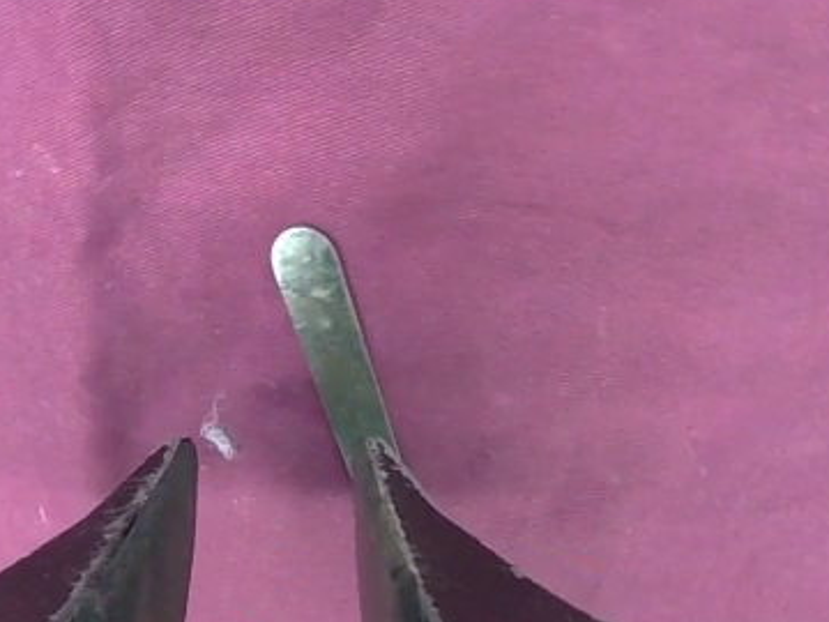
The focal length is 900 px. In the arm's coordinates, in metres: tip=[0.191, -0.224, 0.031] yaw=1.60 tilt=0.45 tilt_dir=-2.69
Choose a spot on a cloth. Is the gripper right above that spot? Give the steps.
Cloth: pixel (636, 49)
Going straight down, the gripper lands at: (298, 400)
Error right in the image ≈ 0.050 m
Error up in the image ≈ 0.065 m
Image right, in the arm's axes = (cos(yaw), sin(yaw)) = (cos(1.60), sin(1.60)) = (-0.029, 1.000)
Image up, in the arm's axes = (-sin(yaw), cos(yaw)) = (-1.000, -0.029)
Move = error right × image right + error up × image up = 0.050 × (-0.029, 1.000) + 0.065 × (-1.000, -0.029) = (-0.066, 0.048) m
New position = tip + move = (0.191, -0.224) + (-0.066, 0.048) = (0.125, -0.176) m
Length of the move = √((-0.066)² + 0.048²) = 0.082 m
Lined up (within 0.02 m)? 0.082 ≥ 0.02, so no
